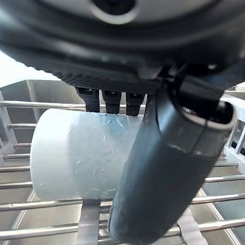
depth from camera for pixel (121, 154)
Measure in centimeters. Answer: roughly 10.3 cm
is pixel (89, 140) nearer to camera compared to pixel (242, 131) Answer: yes
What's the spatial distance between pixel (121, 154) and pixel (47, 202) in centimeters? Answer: roughly 7.5 cm
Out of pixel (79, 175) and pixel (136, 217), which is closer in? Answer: pixel (136, 217)
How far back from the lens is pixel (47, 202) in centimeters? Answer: roughly 12.6 cm
